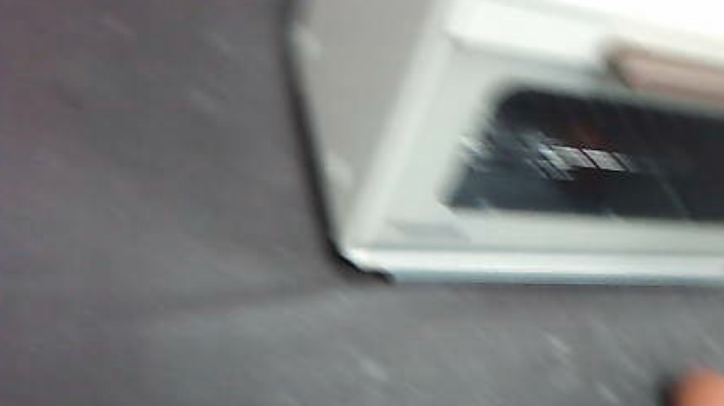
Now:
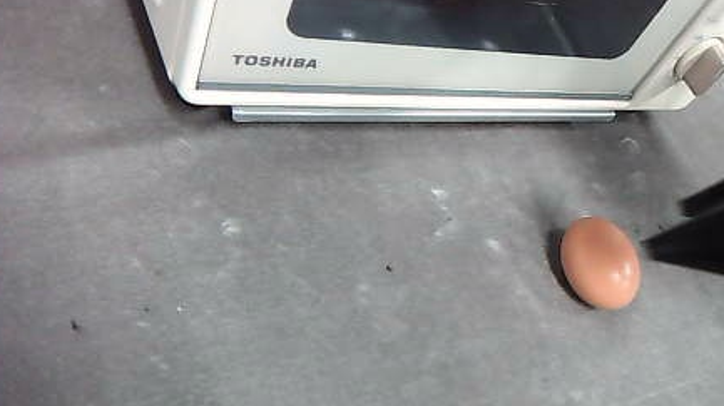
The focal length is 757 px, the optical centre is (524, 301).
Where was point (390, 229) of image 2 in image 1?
[514, 377]
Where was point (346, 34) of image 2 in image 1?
[490, 208]
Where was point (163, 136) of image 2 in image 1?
[326, 291]
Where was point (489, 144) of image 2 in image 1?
[607, 300]
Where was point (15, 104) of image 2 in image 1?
[213, 263]
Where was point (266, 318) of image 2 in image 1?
out of view
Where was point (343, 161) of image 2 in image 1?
[476, 314]
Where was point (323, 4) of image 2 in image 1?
[472, 184]
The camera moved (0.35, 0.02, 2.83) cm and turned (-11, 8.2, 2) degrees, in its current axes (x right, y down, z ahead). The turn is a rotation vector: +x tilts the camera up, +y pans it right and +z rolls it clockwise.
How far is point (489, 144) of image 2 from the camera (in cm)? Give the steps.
In image 1: (607, 300)
Lens distortion: small
Without the rotation = (607, 300) rotated by (11, -8.2, -2) degrees = (496, 152)
Disparity in y = 152 − 144 = 8 px, too small to triangulate
Depth by eye ≈ 49.4 cm
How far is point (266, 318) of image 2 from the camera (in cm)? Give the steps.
In image 1: out of view, so can't triangulate
Depth by eye ≈ 35.5 cm
